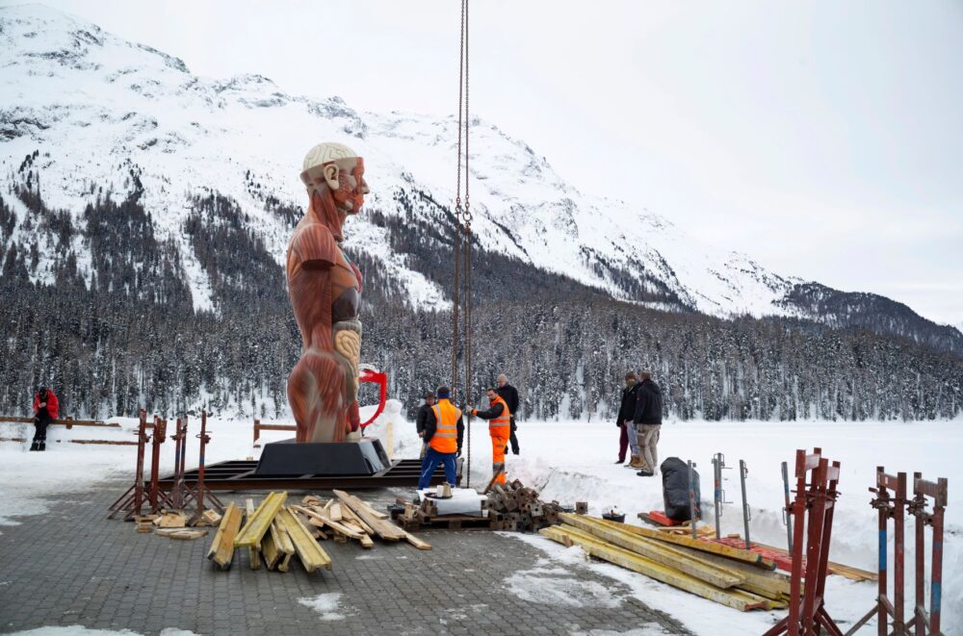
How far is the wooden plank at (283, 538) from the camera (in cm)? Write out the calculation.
Endpoints: (276, 517), (291, 555)
True size ~ 43.4 cm
Apparent size = sqrt((291 - 276)**2 + (555 - 517)**2) = 41 px
Focal length ~ 700 px
Depth = focal length * true size / apparent size = 700 * 43.4 / 41 = 741.0 cm
